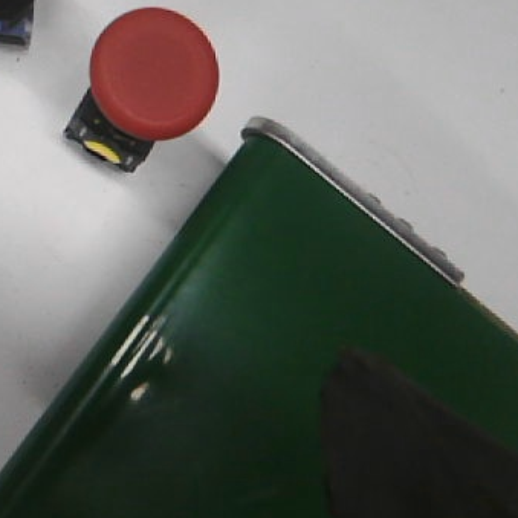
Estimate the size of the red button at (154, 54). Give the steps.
Actual size ≈ 3.8 cm
Opposite edges: (154, 8), (154, 139)
Size in pixels = 139 − 8 = 131 px
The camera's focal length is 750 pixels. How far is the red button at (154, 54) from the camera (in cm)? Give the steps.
Distance = focal length × actual size / size in pixels = 750 × 3.8 / 131 = 21.8 cm
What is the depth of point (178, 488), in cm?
21.6
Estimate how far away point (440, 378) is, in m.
0.234
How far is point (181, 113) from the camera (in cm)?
21.7
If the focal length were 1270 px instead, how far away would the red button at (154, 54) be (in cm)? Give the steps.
Distance = focal length × actual size / size in pixels = 1270 × 3.8 / 131 = 36.8 cm
